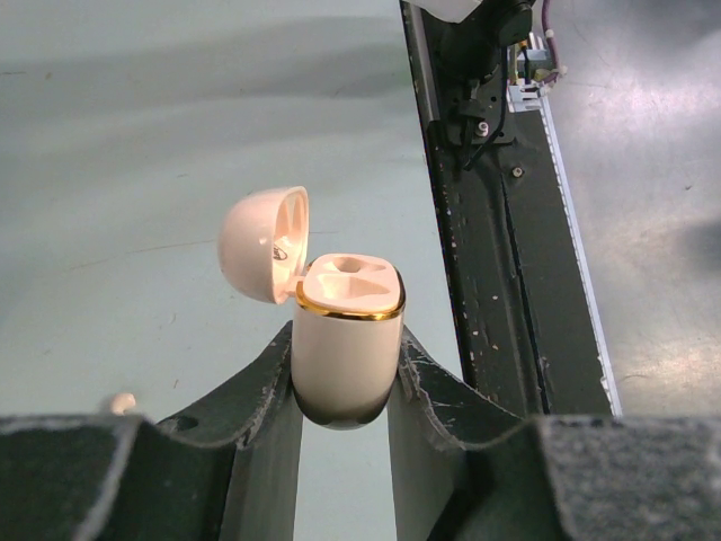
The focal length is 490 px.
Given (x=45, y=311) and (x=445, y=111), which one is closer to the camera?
(x=45, y=311)

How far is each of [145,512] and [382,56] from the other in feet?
1.714

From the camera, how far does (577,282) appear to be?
1.496 feet

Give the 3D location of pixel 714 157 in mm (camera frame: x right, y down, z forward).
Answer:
(375, -120, 514)

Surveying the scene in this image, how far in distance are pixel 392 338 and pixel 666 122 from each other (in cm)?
55.9

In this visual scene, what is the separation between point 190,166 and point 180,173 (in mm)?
11

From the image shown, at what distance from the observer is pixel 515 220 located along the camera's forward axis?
0.466 meters

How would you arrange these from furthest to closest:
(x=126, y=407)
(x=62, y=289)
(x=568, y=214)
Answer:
(x=568, y=214) → (x=62, y=289) → (x=126, y=407)

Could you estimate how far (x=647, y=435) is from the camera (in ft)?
0.110

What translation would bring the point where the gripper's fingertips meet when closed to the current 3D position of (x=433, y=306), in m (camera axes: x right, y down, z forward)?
(0.069, 0.013, 0.290)

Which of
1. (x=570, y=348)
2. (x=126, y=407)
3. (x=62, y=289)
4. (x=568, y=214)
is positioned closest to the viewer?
(x=126, y=407)

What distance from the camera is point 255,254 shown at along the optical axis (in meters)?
0.094

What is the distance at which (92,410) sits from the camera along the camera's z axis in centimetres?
38.4

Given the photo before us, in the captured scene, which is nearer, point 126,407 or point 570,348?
point 126,407

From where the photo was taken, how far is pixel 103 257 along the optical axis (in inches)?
16.39

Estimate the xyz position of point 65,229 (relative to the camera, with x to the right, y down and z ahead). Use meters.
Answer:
(-0.259, -0.036, 0.419)

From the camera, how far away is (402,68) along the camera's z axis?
1.648 feet

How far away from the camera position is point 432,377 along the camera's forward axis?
10.0 centimetres

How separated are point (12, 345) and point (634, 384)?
1.759 ft

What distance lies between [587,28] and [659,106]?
0.385ft

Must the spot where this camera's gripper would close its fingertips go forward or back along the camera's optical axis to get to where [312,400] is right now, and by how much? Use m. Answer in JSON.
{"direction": "back", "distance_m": 0.052}

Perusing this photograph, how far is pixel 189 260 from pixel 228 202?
6.4 centimetres

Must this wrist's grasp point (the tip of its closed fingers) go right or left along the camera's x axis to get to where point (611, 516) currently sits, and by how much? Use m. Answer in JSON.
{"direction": "right", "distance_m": 0.019}

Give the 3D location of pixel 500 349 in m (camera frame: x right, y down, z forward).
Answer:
(0.124, 0.071, 0.433)

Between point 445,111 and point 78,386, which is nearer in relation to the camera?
point 78,386

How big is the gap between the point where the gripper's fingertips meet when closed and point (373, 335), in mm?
58

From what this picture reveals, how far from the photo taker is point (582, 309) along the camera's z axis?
1.475 feet
